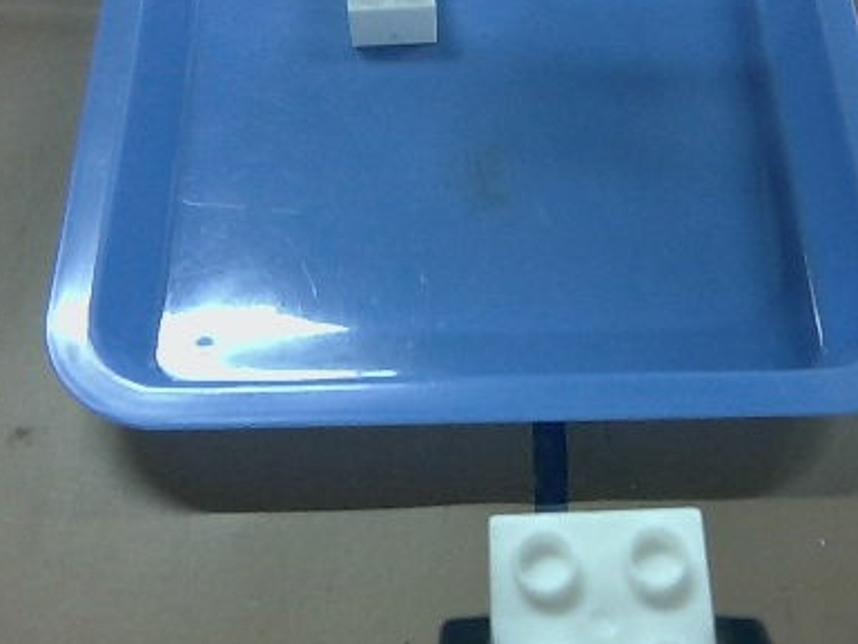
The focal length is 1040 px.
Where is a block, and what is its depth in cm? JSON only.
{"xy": [602, 616], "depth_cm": 14.6}
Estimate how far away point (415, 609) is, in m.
0.30
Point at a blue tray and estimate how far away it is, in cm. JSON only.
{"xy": [618, 199], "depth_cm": 36.5}
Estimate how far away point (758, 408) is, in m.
0.30
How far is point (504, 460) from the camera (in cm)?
31.9
